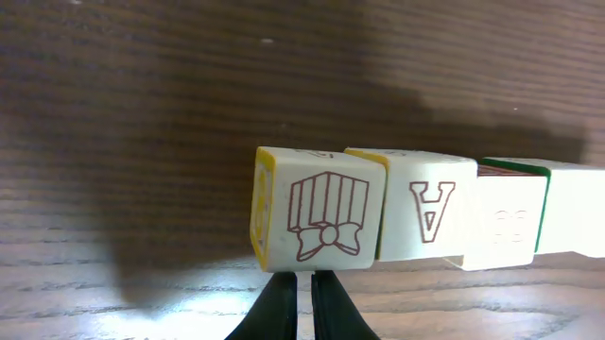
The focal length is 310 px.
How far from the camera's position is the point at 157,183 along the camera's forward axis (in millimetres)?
93

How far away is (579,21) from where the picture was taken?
13.4 centimetres

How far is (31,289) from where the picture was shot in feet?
0.289

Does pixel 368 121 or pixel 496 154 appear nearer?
pixel 368 121

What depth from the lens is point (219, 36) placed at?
0.092 metres

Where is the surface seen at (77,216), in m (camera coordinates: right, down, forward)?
(-0.066, 0.013, 0.089)

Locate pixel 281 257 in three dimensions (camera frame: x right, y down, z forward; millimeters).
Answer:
(-6, 21, 75)

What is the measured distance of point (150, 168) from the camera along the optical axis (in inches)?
3.63

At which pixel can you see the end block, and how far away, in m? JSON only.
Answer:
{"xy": [326, 222], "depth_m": 0.076}

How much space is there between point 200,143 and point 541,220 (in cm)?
11.5

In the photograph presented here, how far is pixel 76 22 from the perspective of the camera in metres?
0.081

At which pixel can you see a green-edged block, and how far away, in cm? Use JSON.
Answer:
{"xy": [573, 210], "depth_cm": 10.5}

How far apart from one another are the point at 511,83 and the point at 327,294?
119mm

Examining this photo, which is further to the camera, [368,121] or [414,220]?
[368,121]

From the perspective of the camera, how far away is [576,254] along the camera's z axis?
16.0 centimetres

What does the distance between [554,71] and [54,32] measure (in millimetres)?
184

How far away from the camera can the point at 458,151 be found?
0.412ft

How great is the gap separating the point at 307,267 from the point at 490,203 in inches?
2.39
